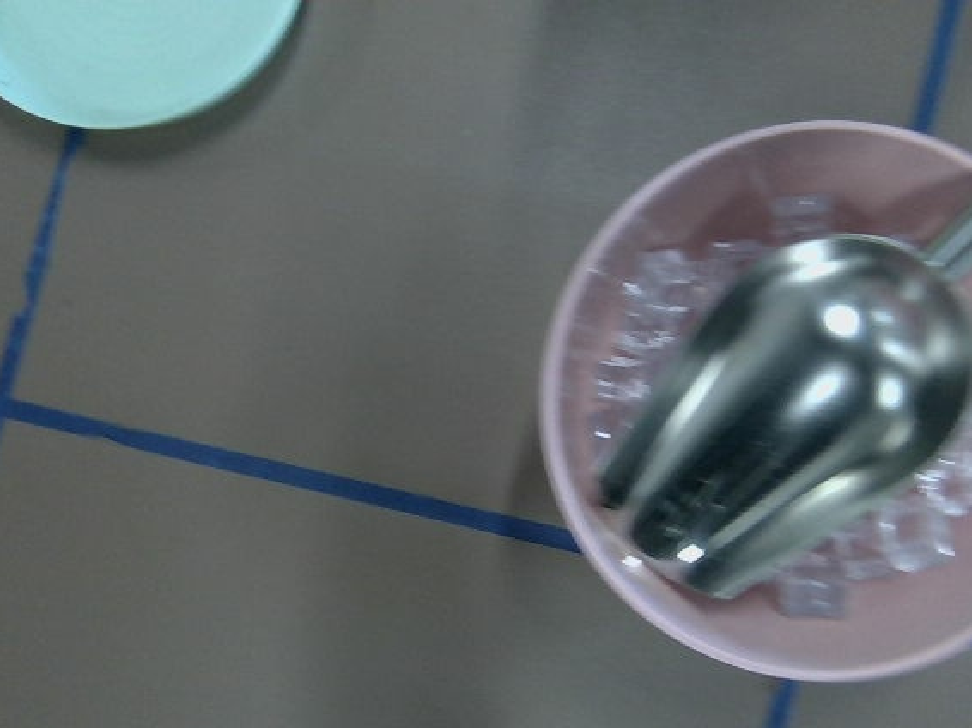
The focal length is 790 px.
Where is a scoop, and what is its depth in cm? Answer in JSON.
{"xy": [821, 385], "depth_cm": 30.1}
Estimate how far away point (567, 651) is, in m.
0.377
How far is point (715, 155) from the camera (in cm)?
29.5
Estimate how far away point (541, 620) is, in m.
0.378
